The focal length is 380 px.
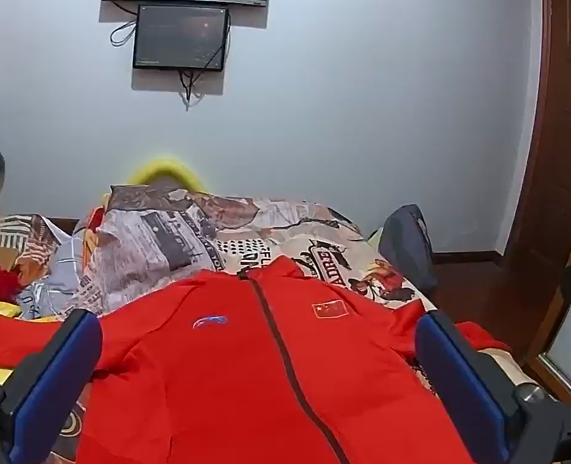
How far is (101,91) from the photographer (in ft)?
4.742

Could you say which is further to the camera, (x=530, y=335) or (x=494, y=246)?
(x=494, y=246)

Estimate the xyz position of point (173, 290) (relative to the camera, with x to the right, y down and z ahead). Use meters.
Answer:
(-0.217, 0.115, 0.700)

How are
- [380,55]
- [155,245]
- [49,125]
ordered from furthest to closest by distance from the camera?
1. [380,55]
2. [49,125]
3. [155,245]

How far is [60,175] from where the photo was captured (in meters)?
1.538

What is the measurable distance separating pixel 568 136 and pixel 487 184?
63.1 centimetres

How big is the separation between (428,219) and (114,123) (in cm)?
176.4

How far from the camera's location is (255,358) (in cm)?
53.0

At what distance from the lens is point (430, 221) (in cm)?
210.4

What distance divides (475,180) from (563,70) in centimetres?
92.4

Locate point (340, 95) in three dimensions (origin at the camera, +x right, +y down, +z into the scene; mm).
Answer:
(272, -650, 1701)

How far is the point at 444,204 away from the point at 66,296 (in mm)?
2010

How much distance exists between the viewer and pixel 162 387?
47.3 centimetres

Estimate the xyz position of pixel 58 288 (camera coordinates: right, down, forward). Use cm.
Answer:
(-45.3, 12.2, 65.1)

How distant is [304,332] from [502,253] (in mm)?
2218

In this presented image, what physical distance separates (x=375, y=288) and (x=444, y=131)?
55.84 inches

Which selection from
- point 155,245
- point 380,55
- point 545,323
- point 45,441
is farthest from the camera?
point 380,55

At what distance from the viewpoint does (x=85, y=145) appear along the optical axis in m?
1.516

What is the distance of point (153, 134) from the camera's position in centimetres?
157.7

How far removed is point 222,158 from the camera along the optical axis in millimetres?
1696

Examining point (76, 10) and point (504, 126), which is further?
point (504, 126)

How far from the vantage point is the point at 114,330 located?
0.570 m

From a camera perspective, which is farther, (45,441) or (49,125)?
(49,125)
